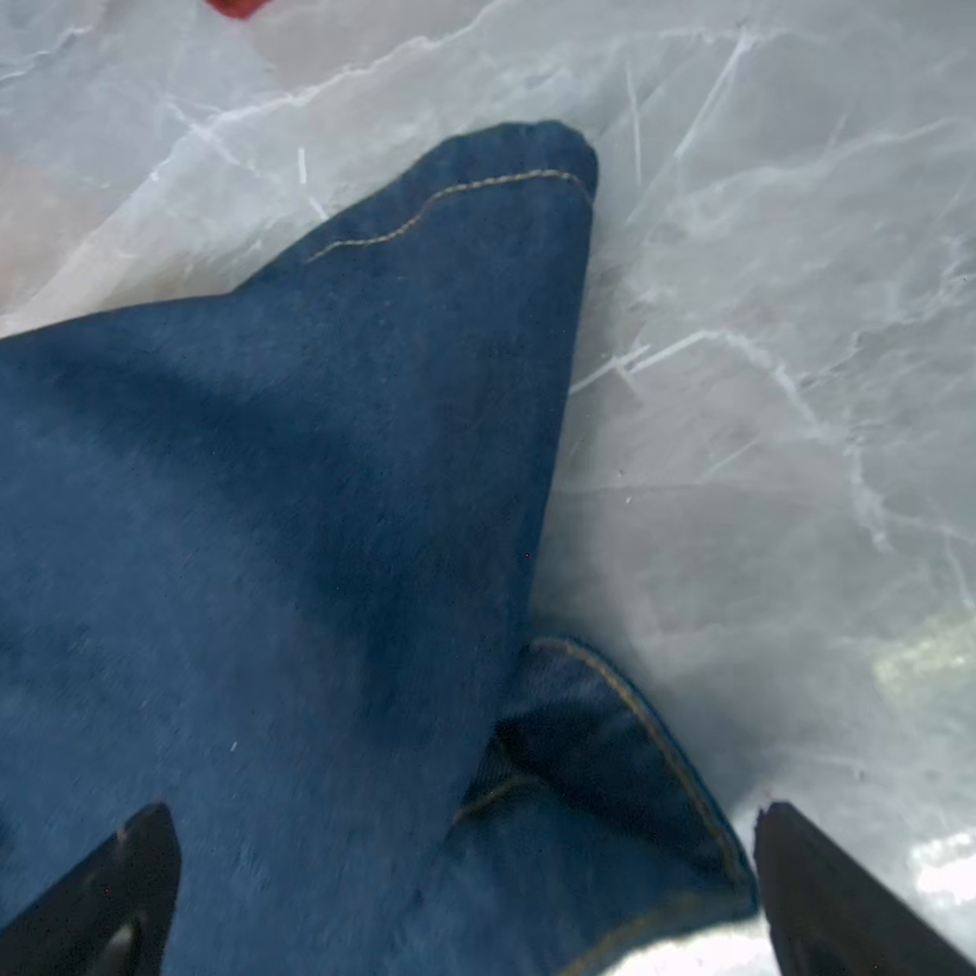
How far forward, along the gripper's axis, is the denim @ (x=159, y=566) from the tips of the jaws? approx. 6.1 cm
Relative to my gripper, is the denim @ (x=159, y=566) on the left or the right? left
